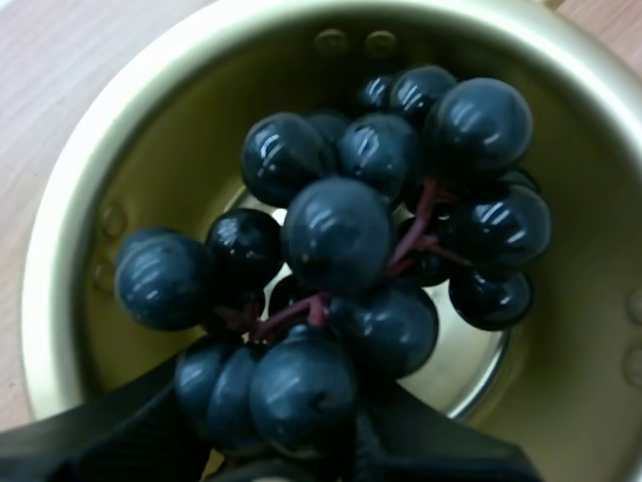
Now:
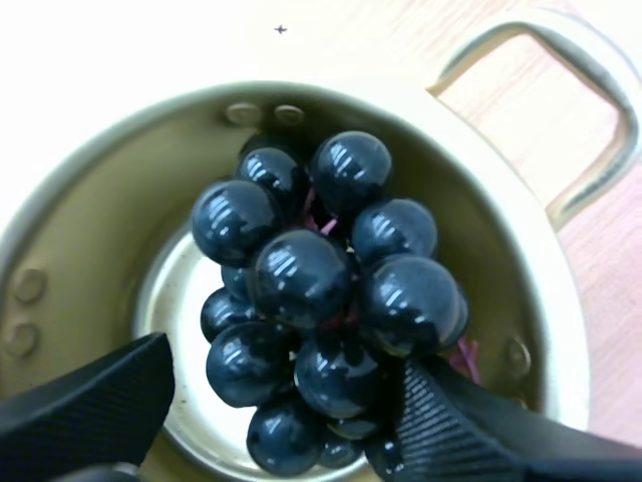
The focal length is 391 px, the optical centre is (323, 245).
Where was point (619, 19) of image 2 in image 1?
out of view
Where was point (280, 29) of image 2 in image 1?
out of view
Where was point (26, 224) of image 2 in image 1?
[117, 150]
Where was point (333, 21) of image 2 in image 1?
out of view
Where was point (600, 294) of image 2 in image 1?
out of view
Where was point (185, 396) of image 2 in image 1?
hidden
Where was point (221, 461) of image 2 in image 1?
hidden
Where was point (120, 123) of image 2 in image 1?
[213, 42]
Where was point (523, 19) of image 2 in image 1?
out of view
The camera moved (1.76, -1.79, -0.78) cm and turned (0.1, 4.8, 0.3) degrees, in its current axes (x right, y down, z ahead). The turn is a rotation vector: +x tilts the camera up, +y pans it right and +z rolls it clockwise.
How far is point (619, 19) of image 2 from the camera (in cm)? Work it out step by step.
Same point in image 1: out of view, so can't triangulate
Depth ≈ 17.5 cm
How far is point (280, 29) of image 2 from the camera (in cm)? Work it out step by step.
Same point in image 1: out of view, so can't triangulate
Depth ≈ 18.1 cm
